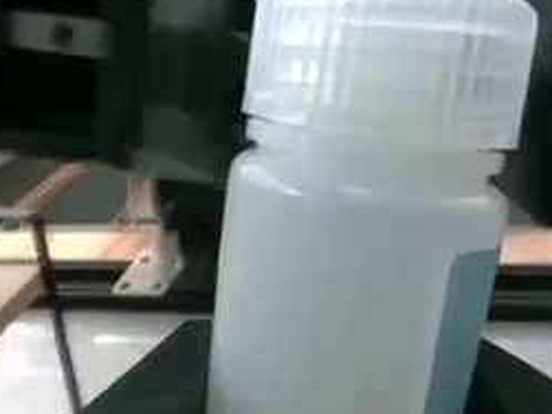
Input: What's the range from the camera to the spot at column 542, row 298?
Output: About 58.4 centimetres.
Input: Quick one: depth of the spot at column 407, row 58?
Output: About 7.1 centimetres.
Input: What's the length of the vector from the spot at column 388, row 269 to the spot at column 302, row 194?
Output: About 1.2 centimetres.
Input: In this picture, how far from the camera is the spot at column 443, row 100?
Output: About 7.2 centimetres.
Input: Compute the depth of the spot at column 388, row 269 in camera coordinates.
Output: About 7.4 centimetres.
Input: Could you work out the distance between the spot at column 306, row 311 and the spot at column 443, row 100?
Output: About 2.6 centimetres.
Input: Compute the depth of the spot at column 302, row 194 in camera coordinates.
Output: About 7.4 centimetres.
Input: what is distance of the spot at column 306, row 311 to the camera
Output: About 7.6 centimetres.
